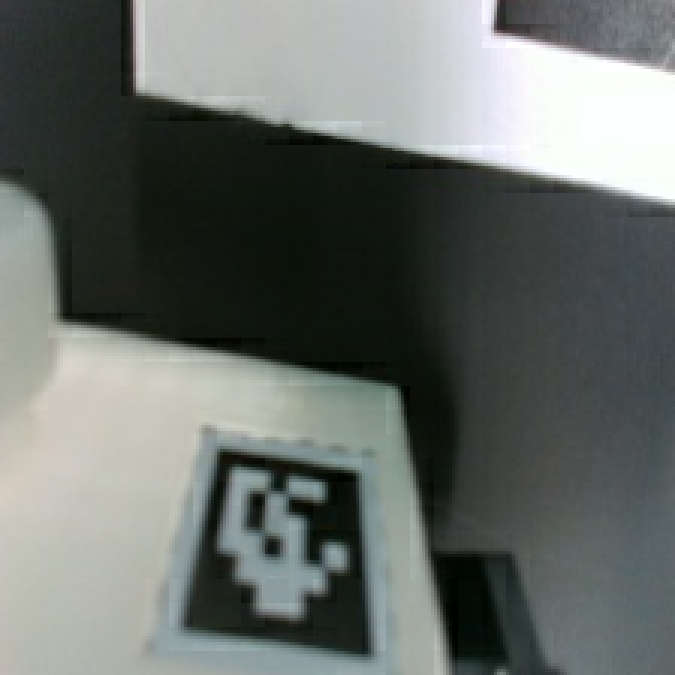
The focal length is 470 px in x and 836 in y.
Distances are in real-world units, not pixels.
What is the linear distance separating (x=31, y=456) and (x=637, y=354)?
3.75 inches

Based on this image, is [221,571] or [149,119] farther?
[149,119]

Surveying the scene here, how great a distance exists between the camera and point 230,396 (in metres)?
0.07

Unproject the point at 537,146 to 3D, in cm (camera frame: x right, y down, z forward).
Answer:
(3.1, -1.7, 7.7)

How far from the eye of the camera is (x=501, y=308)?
0.08m

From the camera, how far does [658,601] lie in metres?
0.10

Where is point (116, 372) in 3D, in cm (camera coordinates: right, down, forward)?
(-3.5, 0.3, 7.4)

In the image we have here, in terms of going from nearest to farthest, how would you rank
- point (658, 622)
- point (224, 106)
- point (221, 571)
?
point (221, 571), point (224, 106), point (658, 622)

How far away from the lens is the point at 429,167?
0.253 feet

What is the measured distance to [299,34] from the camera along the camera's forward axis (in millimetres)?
72

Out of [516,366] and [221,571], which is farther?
[516,366]

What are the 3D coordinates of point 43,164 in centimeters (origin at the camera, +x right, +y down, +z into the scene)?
(-4.8, -1.5, 7.6)

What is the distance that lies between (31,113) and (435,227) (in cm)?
6.5

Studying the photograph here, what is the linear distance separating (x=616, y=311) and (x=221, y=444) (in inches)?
2.66

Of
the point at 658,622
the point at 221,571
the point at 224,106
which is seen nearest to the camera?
the point at 221,571

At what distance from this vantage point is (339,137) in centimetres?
7.6

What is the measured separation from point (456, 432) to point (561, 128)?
0.03m

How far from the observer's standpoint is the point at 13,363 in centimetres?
5.2

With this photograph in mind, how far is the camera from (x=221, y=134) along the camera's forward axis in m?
0.08

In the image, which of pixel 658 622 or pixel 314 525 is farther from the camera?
pixel 658 622

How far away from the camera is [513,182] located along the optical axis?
78 mm

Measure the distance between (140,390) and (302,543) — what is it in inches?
1.22
